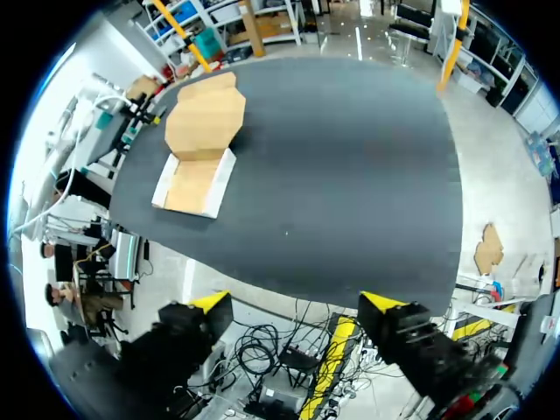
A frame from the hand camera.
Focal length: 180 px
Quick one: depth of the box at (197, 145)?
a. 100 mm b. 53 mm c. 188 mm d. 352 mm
d.
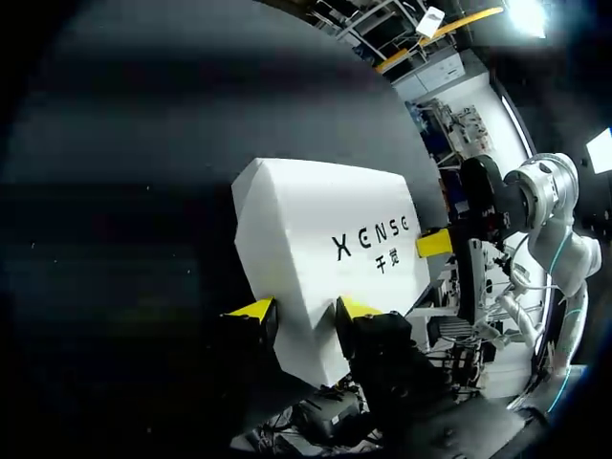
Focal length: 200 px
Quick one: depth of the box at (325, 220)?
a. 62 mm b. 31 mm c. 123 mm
c.
